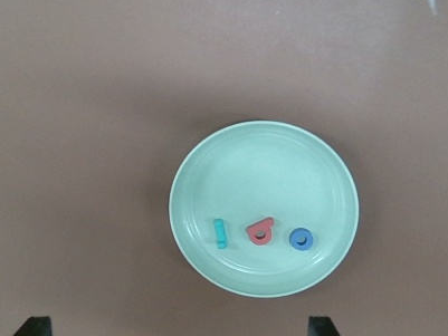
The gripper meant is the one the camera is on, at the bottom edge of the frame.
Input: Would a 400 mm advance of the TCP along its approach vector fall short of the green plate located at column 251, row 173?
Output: No.
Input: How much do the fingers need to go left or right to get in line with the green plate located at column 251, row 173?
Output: Right: 2.2 in.
